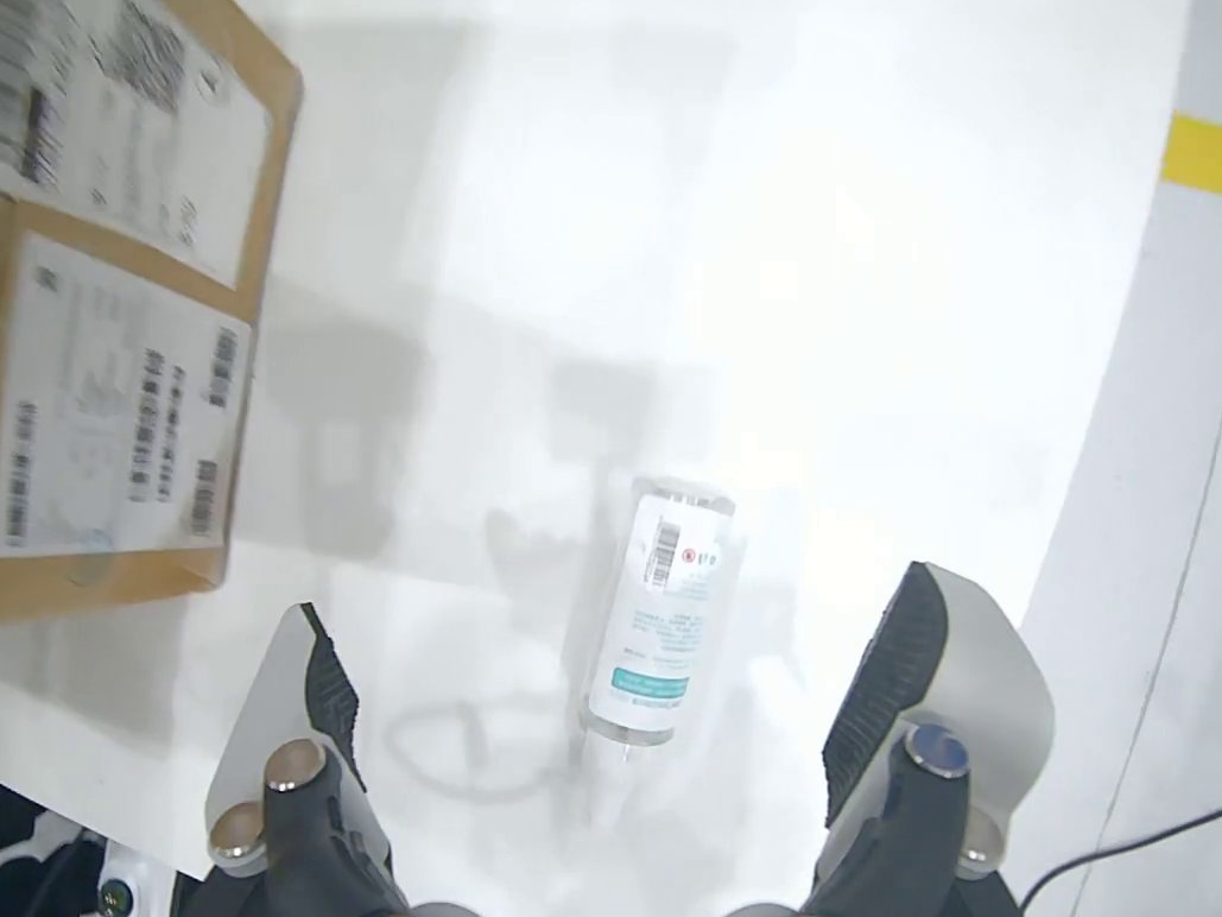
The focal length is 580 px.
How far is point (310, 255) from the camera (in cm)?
24.8
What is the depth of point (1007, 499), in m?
0.220
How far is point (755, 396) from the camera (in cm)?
22.9
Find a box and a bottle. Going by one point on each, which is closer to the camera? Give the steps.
Box: pixel (89, 121), depth ≈ 15.5 cm
Bottle: pixel (679, 526), depth ≈ 20.0 cm
Comparison: 15.5 < 20.0
Answer: box
